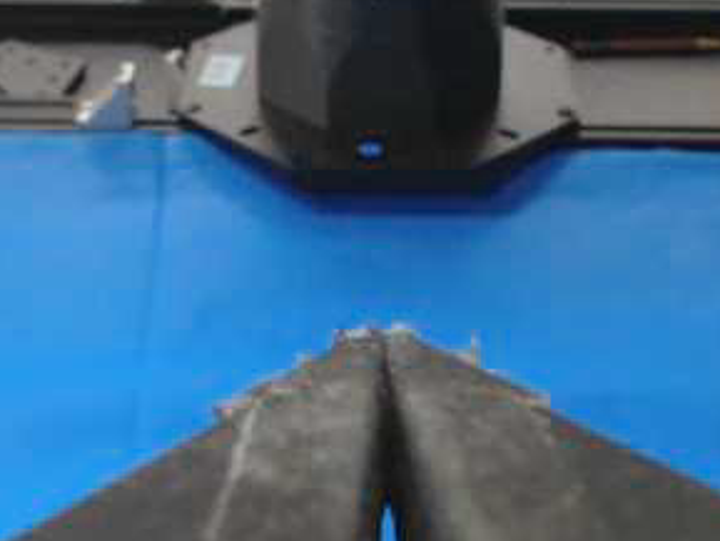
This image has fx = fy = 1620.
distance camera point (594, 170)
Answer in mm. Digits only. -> 763
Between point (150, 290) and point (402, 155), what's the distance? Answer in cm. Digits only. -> 13.5
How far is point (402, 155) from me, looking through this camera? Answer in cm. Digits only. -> 73.0
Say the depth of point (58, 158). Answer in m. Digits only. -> 0.770
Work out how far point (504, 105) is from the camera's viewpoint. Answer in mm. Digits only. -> 770
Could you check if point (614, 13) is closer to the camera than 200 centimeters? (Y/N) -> Y.
